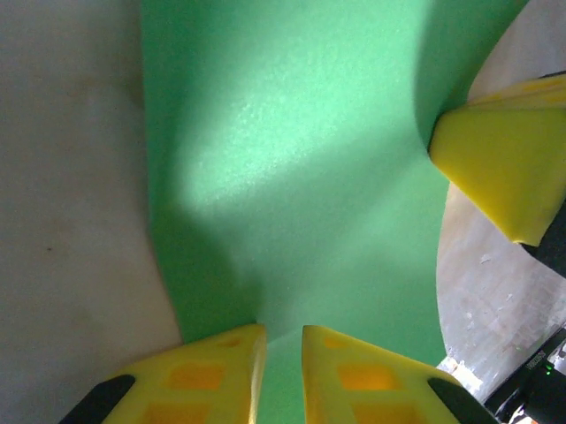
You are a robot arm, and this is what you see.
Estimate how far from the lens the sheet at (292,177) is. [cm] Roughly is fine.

8

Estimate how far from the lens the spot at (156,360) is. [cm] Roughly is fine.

7

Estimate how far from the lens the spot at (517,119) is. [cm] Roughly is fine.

8

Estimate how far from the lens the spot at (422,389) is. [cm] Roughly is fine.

6

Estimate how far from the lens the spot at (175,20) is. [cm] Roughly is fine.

5

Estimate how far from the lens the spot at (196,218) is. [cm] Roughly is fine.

7

